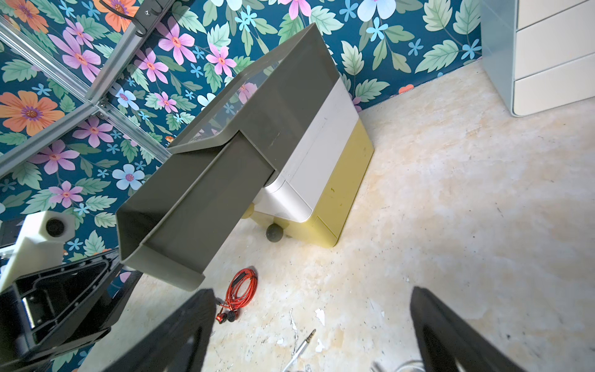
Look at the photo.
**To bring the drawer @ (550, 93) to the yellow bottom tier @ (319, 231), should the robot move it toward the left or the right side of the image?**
left

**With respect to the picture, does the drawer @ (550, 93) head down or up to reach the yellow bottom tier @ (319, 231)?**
down

